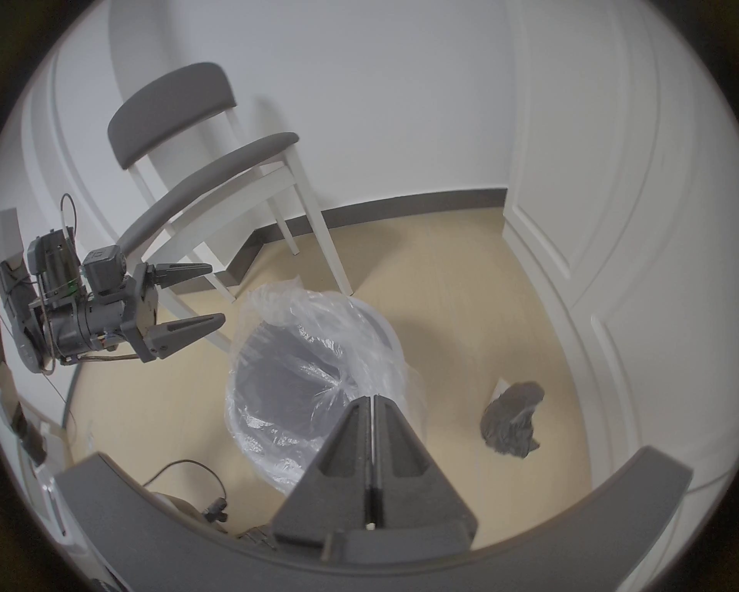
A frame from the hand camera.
Which is the closer of the two, the spot at (299, 221) or the spot at (313, 155)? Answer: The spot at (313, 155)
Estimate the distance that separates the spot at (299, 221) and the spot at (250, 432). I need it in centimeters. Answer: 85.9 cm
Work out whether the spot at (521, 425) or the spot at (424, 134) is the more distant one. Answer: The spot at (424, 134)
